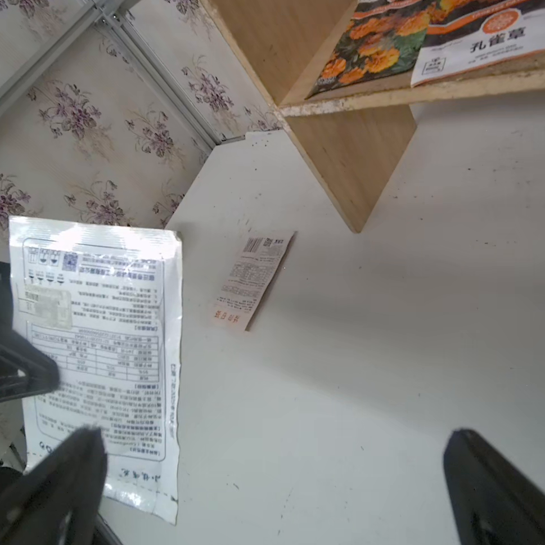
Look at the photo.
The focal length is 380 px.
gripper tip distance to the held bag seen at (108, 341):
13.5 cm.
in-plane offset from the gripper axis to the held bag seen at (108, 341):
Left 8.5 cm, down 4.9 cm.
